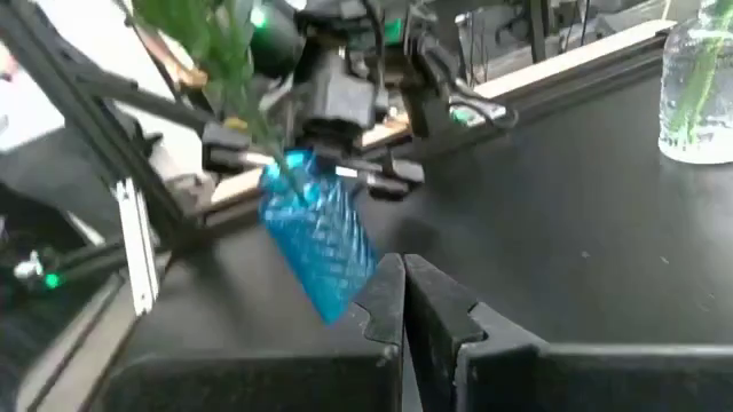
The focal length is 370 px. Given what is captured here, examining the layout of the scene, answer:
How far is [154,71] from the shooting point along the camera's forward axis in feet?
9.041

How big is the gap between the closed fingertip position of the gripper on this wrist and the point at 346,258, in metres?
0.137

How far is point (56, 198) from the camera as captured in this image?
5.185 feet

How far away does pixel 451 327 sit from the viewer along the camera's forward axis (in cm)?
6.4

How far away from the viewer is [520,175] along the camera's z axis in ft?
1.191

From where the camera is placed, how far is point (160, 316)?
0.373 meters

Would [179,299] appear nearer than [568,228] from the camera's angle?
No

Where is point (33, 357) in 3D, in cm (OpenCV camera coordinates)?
(-35.9, 16.0, 38.7)

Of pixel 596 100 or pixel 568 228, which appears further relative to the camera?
pixel 596 100

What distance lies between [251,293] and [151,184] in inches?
8.00

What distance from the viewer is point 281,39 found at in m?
0.296

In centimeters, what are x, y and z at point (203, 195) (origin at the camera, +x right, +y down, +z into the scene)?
(-24.8, -1.6, 53.9)

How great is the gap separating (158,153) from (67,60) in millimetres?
3085

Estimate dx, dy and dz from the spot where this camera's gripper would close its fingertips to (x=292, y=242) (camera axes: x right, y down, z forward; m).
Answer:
(-0.060, 0.004, 0.118)

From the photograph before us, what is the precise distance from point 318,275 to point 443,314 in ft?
0.585

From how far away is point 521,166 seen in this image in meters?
0.375

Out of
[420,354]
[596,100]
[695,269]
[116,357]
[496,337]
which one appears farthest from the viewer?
[596,100]

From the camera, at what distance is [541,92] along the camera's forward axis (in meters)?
0.476

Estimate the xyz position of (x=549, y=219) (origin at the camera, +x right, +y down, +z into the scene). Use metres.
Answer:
(0.143, 0.011, 0.300)

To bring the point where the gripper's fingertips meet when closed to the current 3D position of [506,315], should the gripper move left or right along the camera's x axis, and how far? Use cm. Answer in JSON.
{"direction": "right", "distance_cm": 7.6}

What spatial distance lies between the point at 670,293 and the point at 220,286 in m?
0.373

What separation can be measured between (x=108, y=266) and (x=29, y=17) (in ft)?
0.962

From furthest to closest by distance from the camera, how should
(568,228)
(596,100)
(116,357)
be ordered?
1. (596,100)
2. (116,357)
3. (568,228)

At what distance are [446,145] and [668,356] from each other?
0.430m

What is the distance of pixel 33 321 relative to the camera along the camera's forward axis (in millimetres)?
456

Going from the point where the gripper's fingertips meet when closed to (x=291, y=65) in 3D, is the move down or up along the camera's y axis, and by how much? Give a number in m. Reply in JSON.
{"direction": "up", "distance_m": 0.136}

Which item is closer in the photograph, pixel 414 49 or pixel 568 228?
pixel 568 228
